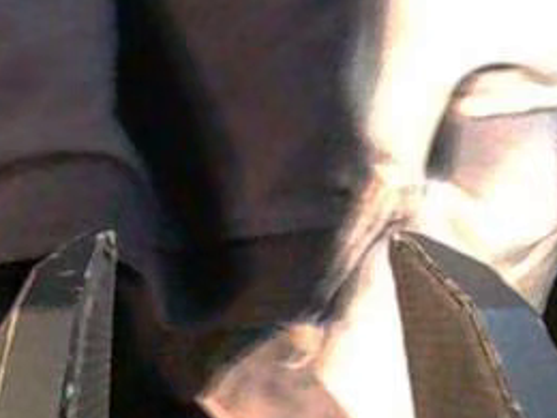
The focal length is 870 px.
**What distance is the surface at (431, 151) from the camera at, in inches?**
7.6

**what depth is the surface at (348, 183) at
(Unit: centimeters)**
18.1

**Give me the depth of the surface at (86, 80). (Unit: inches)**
6.1

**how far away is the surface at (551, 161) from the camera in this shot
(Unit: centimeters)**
19.8

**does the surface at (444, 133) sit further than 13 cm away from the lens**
Yes.

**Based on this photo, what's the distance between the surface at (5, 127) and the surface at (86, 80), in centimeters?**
1.7

